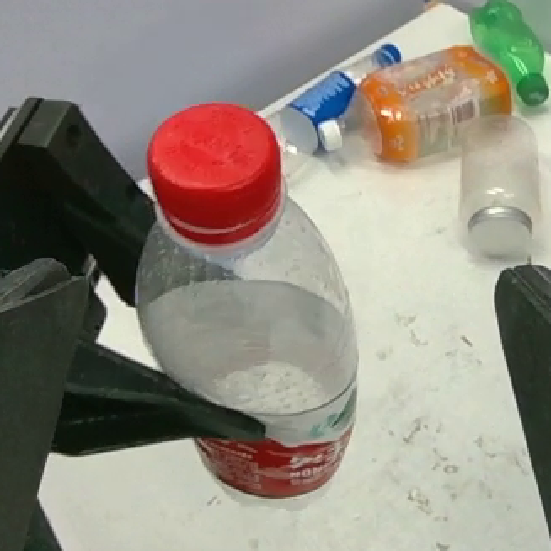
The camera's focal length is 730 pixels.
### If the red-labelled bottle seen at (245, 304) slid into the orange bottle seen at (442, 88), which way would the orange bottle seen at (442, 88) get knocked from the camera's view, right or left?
right

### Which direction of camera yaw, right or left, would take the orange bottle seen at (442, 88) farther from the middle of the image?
left

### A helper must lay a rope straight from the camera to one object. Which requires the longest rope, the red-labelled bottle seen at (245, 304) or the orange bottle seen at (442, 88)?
the orange bottle

